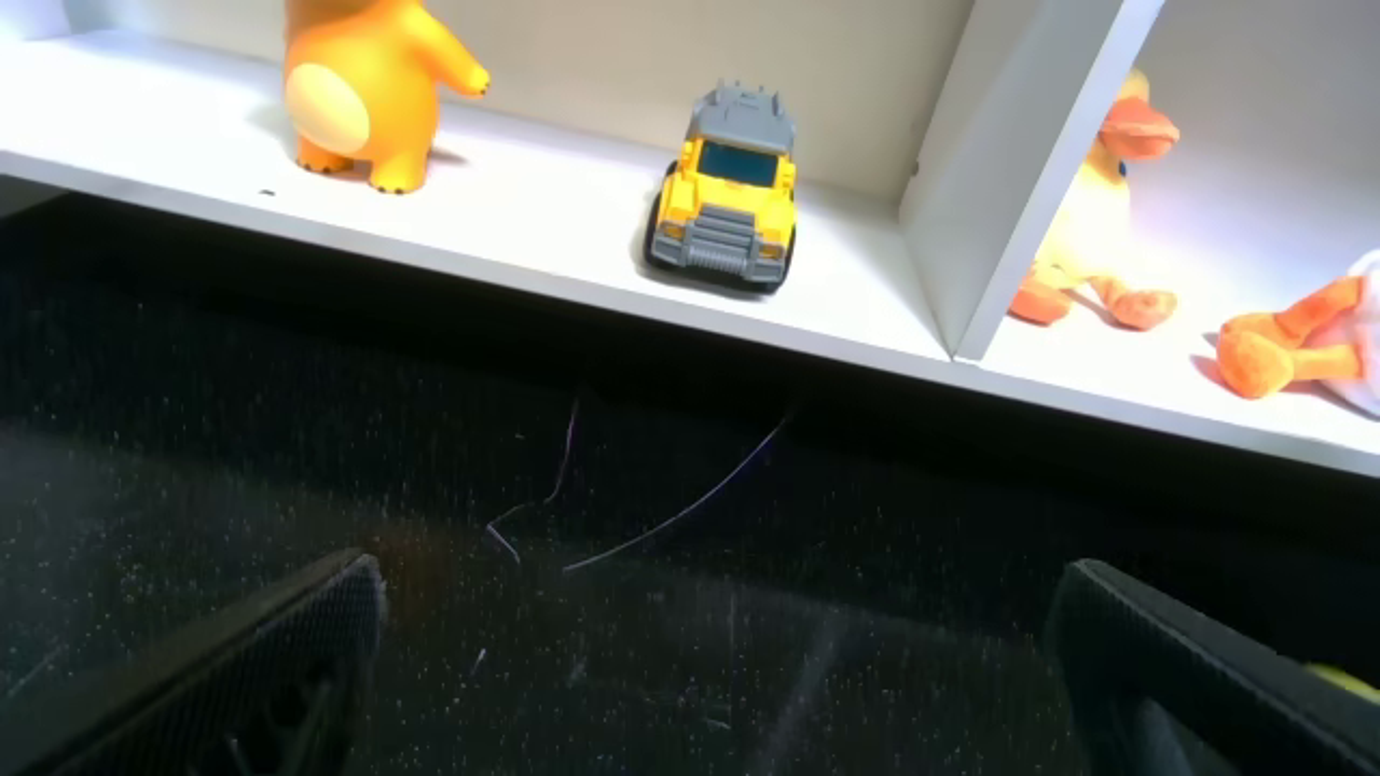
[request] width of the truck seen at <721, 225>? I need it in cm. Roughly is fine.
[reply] 5 cm.
